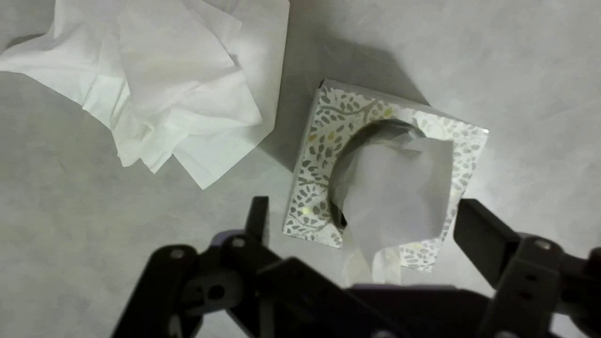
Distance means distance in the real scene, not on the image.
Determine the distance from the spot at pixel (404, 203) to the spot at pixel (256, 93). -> 22.3 cm
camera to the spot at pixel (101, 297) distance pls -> 46.2 cm
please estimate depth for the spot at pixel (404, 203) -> 17.6 cm
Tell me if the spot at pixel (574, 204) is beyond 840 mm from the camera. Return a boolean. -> false
